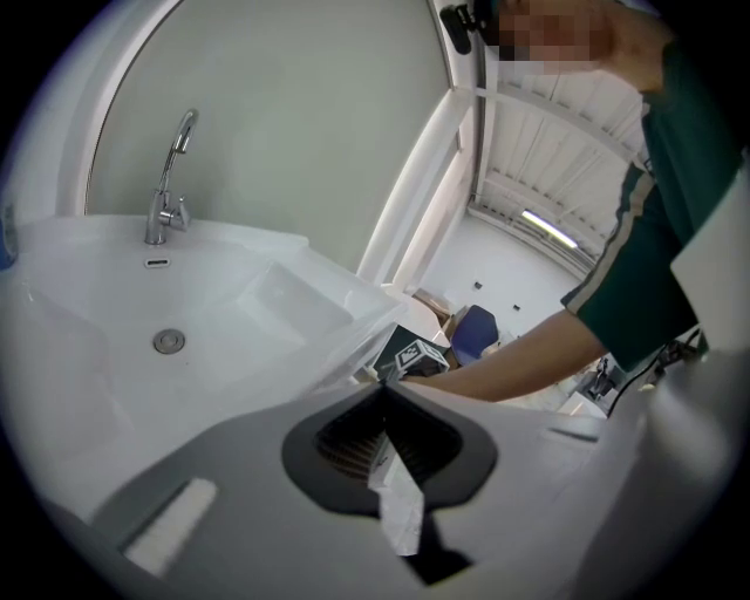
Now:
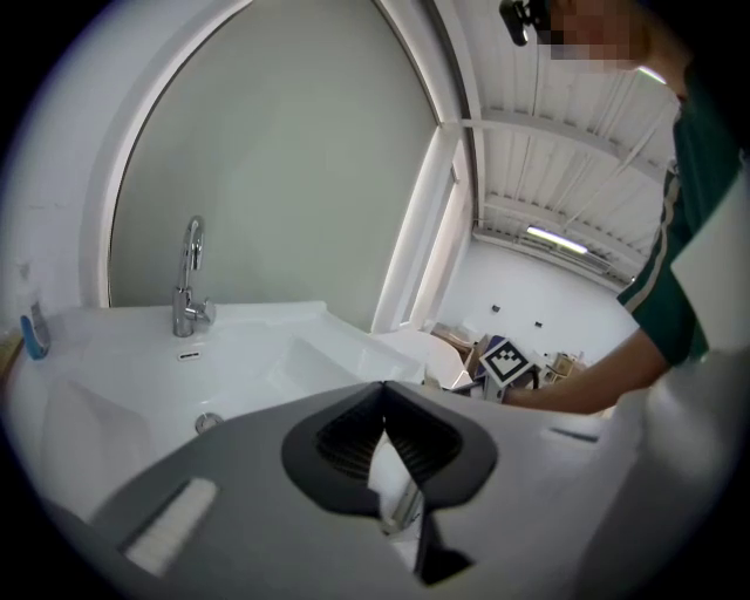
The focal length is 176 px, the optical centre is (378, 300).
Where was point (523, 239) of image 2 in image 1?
[516, 222]
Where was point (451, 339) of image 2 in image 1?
[432, 304]
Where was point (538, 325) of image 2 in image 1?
[516, 308]
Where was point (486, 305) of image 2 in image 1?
[470, 280]
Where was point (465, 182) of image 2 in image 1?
[469, 152]
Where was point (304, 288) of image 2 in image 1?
[288, 225]
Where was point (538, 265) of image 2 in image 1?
[526, 251]
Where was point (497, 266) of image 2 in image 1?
[486, 245]
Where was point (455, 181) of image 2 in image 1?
[458, 149]
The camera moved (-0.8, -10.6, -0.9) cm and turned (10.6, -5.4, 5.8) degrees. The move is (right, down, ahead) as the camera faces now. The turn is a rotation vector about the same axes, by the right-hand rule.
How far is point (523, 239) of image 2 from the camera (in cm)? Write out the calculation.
Same point in image 1: (516, 222)
Lens distortion: too large to triangulate
Depth ≈ 313.3 cm
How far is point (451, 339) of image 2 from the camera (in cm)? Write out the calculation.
Same point in image 1: (432, 304)
Lens distortion: small
Corrected for the turn = (432, 304) rotated by (-10.6, 5.4, -5.8) degrees = (454, 331)
Disparity in y = 331 − 339 = -8 px, too small to triangulate
Depth ≈ 188.6 cm
